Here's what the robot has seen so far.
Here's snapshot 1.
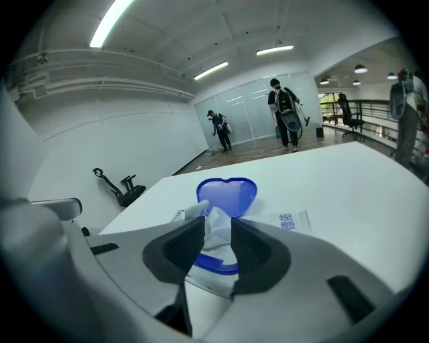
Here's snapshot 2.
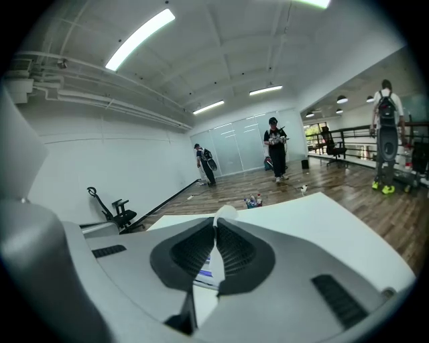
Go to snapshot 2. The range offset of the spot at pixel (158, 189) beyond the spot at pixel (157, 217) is 0.70 m.
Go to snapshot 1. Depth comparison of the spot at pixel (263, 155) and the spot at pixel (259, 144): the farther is the spot at pixel (259, 144).
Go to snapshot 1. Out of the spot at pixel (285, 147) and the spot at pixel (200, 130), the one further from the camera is the spot at pixel (200, 130).
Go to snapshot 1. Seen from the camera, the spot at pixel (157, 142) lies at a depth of 2.69 m.
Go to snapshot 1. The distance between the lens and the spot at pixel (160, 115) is 2.88 m.
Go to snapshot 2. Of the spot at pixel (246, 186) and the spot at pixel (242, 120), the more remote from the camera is the spot at pixel (242, 120).
